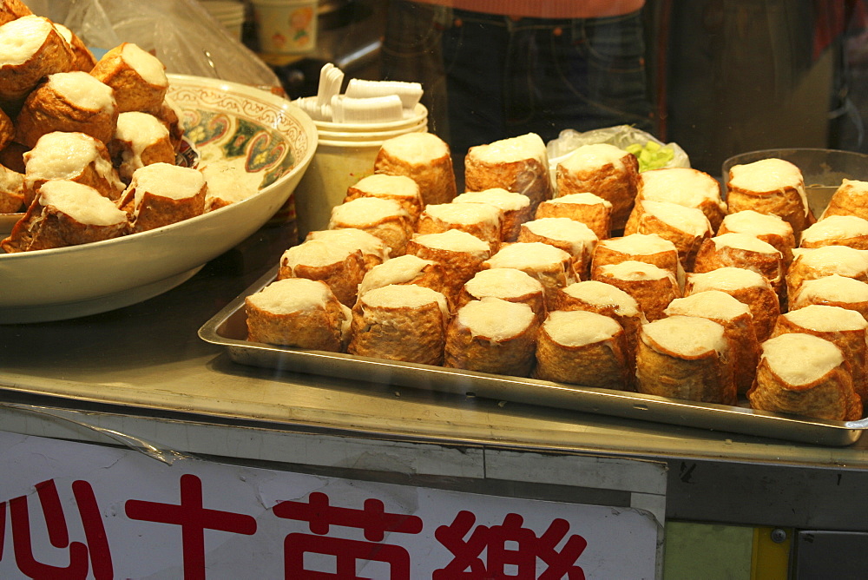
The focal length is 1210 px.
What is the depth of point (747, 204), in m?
0.83
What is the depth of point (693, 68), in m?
1.14
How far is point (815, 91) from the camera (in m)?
1.11
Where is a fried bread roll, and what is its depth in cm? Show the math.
Position in the image: (805, 379)
Edges: (759, 362), (860, 400)
Apparent size = √((860 - 759)² + (400 - 362)²) = 108 px
True size ≈ 5.6 cm
Depth = focal length × true size / apparent size = 1210 × 5.6 / 108 = 62.7 cm
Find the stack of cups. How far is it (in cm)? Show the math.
Position in the image: (345, 162)
Edges: (297, 211), (422, 105)
Apparent size = √((422 - 297)² + (211 - 105)²) = 164 px
True size ≈ 12.3 cm
Depth = focal length × true size / apparent size = 1210 × 12.3 / 164 = 90.8 cm
